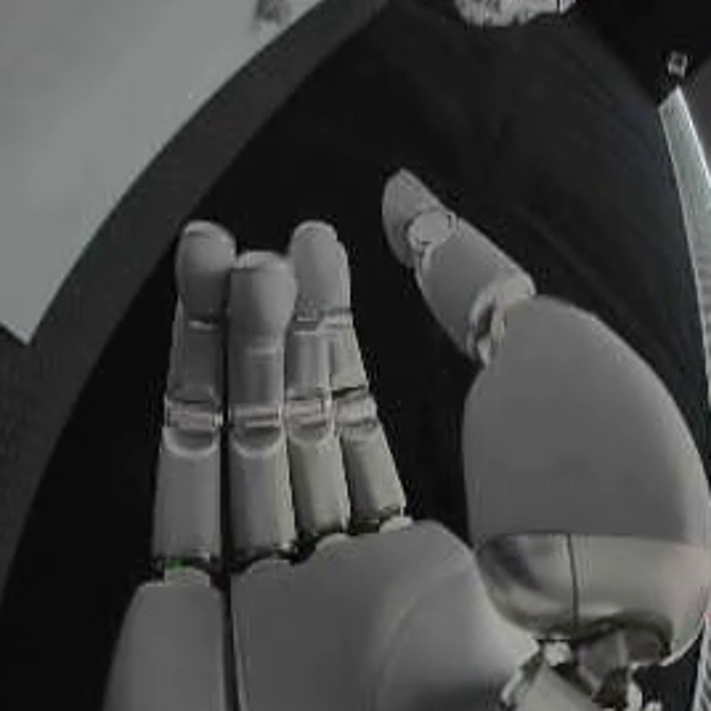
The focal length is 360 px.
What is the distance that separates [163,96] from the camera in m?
0.177

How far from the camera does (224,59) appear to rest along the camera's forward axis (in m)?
0.211

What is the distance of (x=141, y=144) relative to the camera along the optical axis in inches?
7.13

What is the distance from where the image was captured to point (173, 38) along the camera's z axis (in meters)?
0.154

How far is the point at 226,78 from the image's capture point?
9.08 inches

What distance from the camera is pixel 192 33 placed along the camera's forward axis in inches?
6.51

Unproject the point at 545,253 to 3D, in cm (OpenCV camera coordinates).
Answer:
(49.2, -21.1, 82.6)

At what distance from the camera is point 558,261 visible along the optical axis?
0.839 meters

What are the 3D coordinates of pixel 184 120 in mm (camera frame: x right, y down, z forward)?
(-123, -126, 213)

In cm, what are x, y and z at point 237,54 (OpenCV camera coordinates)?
(-9.4, -17.5, 22.2)

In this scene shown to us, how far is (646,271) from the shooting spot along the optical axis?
0.977m

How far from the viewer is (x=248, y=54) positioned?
236 mm
